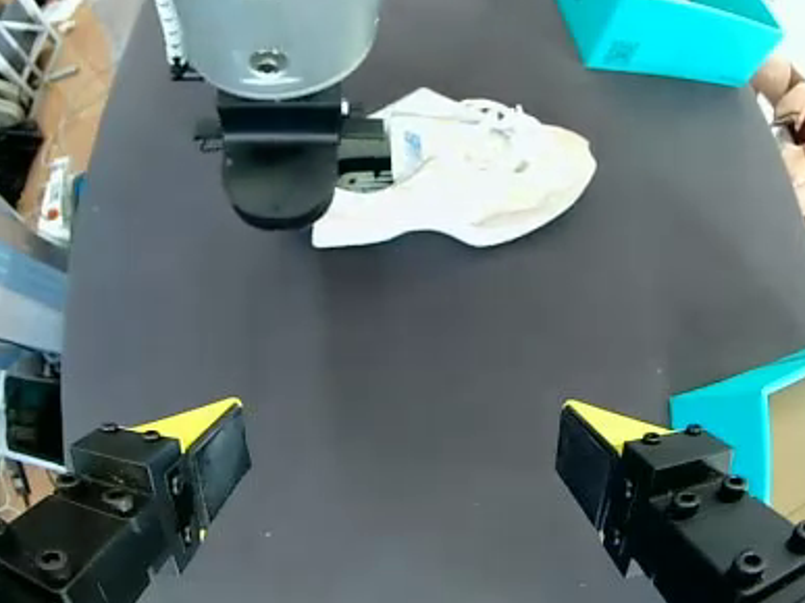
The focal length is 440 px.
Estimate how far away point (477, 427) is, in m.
0.365
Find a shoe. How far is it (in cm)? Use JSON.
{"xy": [483, 173], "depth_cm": 34.9}
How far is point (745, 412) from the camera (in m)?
0.254
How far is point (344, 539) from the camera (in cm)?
32.9
